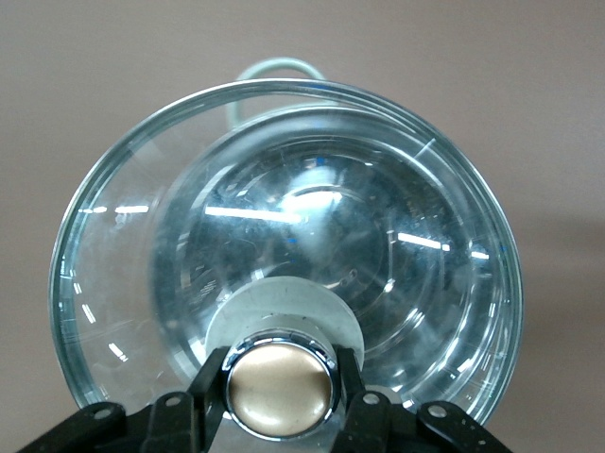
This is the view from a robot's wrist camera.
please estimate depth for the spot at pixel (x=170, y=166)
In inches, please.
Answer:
The depth is 7.7 in.
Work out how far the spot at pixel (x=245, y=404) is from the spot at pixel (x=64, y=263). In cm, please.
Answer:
I get 12.5 cm.
